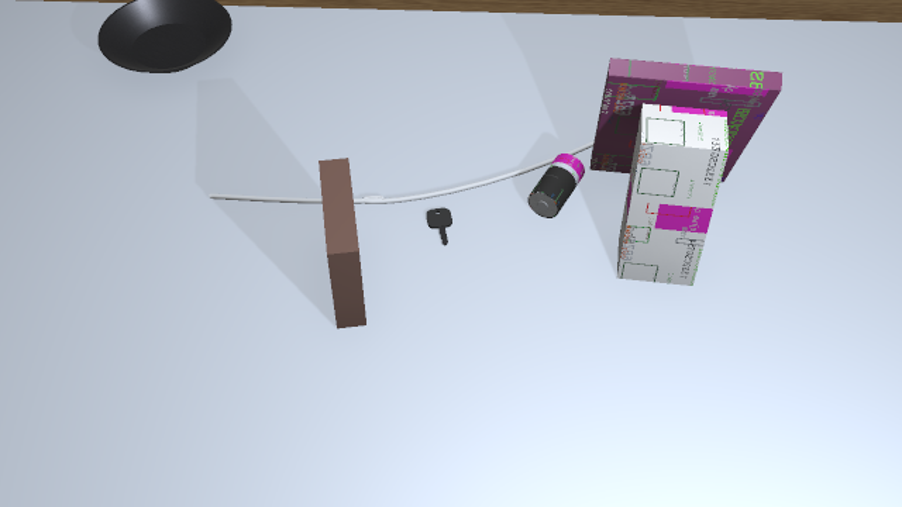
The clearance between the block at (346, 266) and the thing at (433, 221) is 0.07 m.
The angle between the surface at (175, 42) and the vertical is 90 deg.
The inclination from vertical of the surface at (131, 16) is 52 deg.
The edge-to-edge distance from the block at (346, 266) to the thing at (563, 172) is 0.17 m.
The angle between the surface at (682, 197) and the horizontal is 90 deg.
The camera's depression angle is 49 deg.
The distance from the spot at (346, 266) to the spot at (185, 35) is 0.47 m.
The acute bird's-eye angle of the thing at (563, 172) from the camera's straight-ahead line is 29 deg.
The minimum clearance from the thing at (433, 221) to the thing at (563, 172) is 0.07 m.
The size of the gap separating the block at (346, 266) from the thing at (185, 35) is 0.28 m.
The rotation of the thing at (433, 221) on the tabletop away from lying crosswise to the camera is 80 deg.
